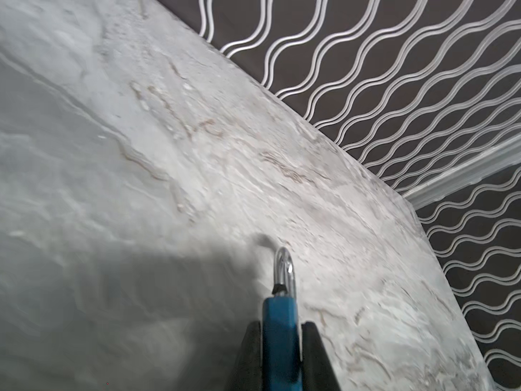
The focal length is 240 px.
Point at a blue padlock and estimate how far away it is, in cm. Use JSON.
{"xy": [280, 346], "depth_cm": 7.9}
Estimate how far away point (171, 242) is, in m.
0.108
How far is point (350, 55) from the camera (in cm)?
29.3
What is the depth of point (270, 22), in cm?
24.7
